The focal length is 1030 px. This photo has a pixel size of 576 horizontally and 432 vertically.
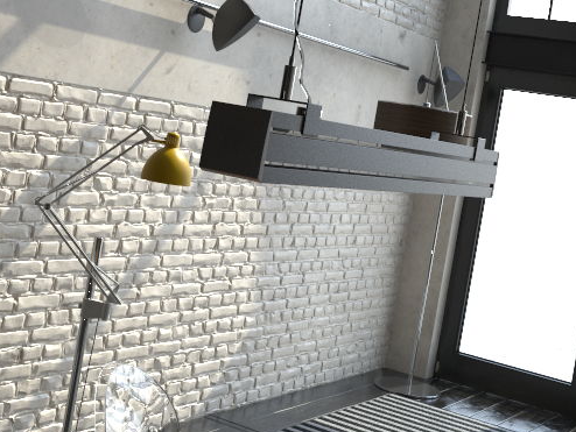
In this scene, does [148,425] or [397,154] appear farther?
[148,425]

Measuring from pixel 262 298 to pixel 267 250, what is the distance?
289 millimetres

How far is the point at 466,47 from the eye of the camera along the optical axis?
760 cm

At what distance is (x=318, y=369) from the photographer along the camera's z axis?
7031mm

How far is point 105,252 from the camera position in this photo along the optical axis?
195 inches

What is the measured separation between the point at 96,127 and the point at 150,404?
1.91m

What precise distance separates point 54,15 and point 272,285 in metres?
2.49

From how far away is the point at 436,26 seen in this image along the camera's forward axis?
299 inches

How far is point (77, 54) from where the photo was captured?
4.52m

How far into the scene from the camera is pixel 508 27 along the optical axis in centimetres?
755

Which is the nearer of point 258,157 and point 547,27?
point 258,157

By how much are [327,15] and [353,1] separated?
0.33 meters

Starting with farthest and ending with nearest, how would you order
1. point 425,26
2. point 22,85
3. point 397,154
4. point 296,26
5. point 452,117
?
point 425,26
point 452,117
point 22,85
point 397,154
point 296,26

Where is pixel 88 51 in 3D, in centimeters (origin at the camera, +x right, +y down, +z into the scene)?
(-89, -73, 457)

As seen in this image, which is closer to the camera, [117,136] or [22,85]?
[22,85]

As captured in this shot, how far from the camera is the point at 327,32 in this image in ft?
20.6

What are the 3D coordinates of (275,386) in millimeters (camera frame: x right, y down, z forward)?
(-73, 1059, 6583)

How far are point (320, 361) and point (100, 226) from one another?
2.58 metres

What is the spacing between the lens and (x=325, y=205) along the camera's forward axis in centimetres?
669

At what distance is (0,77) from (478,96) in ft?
14.2

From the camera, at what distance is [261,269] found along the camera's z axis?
243 inches

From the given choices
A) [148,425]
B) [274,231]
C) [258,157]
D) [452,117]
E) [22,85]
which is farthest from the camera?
[274,231]

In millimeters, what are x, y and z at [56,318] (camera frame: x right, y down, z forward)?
(-1043, 458, 4764)
